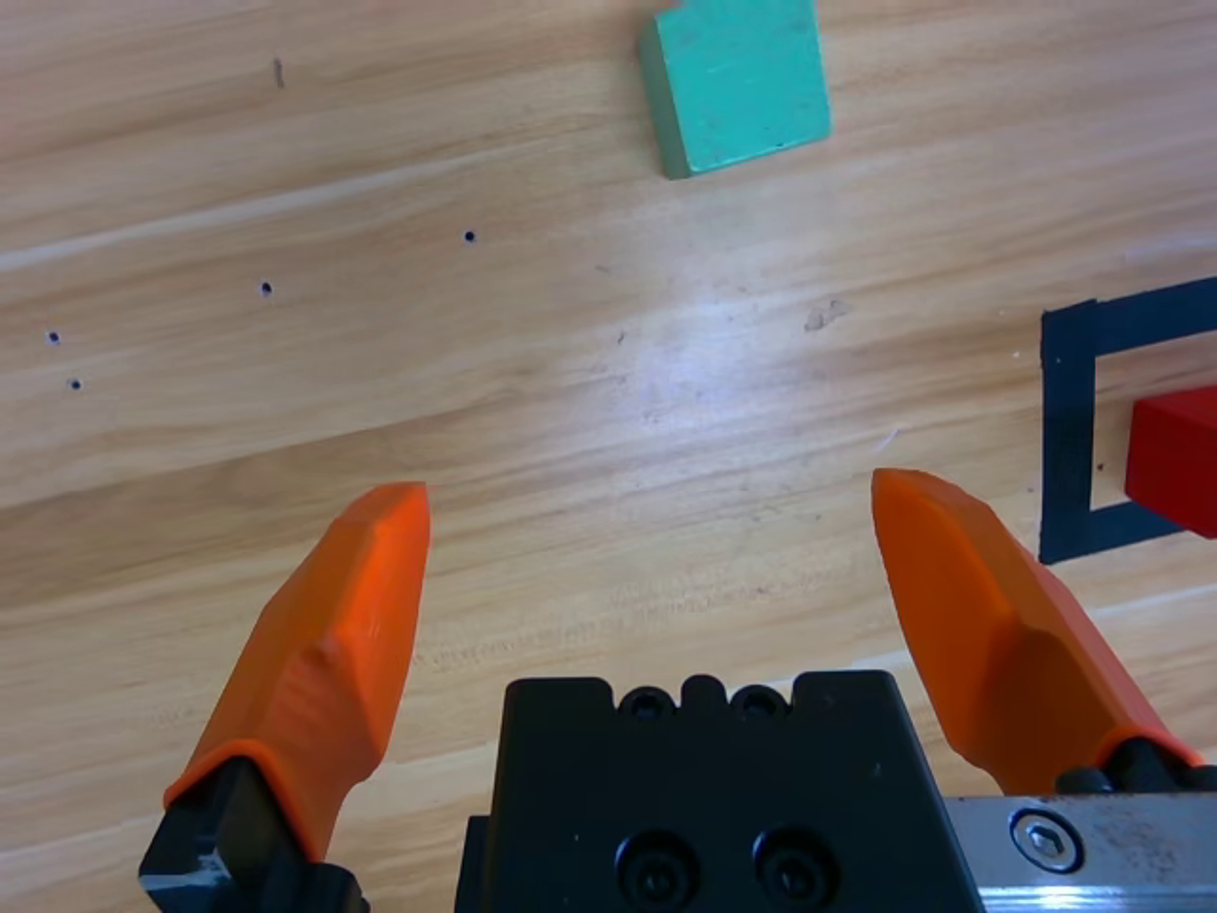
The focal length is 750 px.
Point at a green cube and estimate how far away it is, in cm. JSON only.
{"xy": [736, 80], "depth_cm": 19.1}
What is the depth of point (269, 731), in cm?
8.1
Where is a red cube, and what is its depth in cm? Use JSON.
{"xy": [1174, 459], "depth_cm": 26.5}
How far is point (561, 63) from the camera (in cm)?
22.3
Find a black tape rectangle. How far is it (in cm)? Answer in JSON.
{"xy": [1069, 428], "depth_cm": 27.8}
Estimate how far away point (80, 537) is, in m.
0.259
